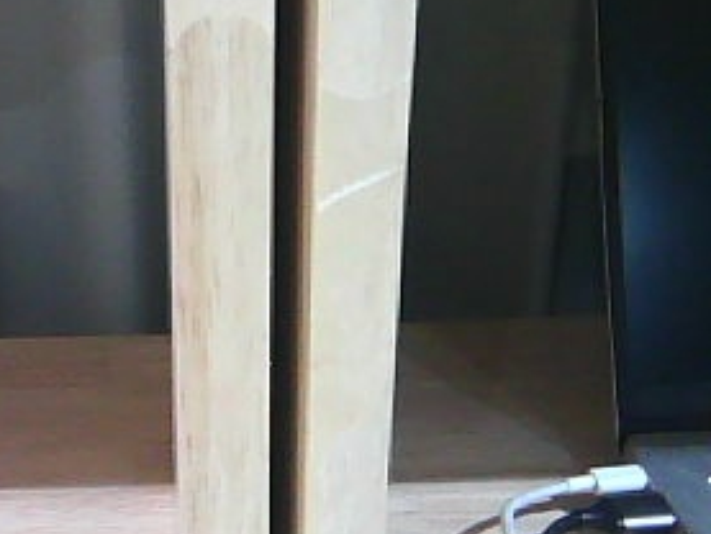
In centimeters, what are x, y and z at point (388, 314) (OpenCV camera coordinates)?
(0.6, 0.9, 24.2)

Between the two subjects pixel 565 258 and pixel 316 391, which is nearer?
pixel 316 391

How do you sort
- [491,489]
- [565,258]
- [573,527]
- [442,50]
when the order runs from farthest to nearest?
[565,258] > [442,50] > [491,489] > [573,527]

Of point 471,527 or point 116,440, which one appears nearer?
point 471,527

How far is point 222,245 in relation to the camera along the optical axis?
0.739 ft

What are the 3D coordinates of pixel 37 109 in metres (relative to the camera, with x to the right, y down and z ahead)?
(-0.150, -0.076, 0.594)

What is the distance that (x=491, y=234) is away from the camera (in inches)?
25.24

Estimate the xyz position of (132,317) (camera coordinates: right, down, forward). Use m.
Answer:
(-0.110, 0.025, 0.625)

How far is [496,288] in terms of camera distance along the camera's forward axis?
0.652m

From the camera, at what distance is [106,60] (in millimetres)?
590

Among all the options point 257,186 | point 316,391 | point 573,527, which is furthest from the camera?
point 573,527

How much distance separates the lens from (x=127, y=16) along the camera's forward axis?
584 millimetres

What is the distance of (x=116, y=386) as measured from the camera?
0.512m

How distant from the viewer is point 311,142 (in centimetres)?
22.6

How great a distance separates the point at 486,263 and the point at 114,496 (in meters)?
0.272

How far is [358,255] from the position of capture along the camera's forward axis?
0.235 meters

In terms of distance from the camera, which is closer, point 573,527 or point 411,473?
point 573,527

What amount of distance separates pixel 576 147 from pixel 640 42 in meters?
0.155

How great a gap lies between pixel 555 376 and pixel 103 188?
230 mm

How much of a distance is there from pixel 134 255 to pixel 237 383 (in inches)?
15.60

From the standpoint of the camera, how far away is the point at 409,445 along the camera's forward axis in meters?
0.478

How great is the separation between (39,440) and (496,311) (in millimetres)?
269

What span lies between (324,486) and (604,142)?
0.258 m
